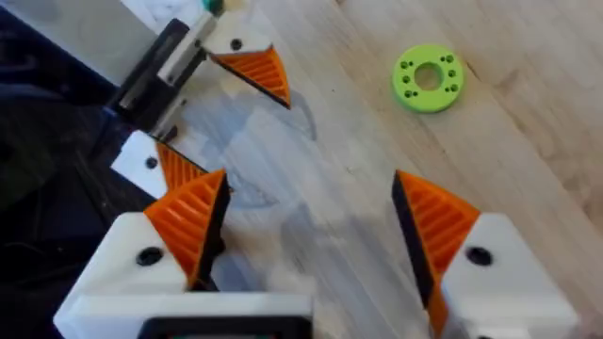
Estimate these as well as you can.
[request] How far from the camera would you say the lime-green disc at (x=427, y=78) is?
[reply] 18 in.
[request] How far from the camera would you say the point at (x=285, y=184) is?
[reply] 19 in.
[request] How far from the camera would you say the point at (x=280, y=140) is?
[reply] 19 in.
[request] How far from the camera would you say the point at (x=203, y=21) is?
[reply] 12 in.
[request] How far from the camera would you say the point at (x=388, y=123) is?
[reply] 18 in.
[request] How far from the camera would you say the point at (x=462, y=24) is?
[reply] 18 in.
